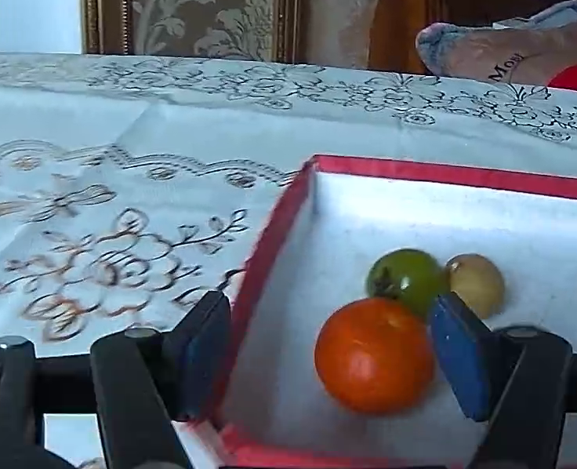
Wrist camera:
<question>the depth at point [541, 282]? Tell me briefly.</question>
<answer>280 mm or so.</answer>
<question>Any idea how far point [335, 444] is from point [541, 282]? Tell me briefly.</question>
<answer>My estimate is 146 mm.</answer>
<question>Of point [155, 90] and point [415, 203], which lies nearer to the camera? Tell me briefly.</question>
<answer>Looks like point [415, 203].</answer>
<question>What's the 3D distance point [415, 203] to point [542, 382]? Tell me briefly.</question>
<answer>Estimated: 246 mm.</answer>
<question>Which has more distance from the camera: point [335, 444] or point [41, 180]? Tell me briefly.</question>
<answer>Point [41, 180], by depth.</answer>
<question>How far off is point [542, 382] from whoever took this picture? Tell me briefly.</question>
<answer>Maybe 83 mm.</answer>
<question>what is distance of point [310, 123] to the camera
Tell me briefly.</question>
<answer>About 458 mm from the camera.</answer>
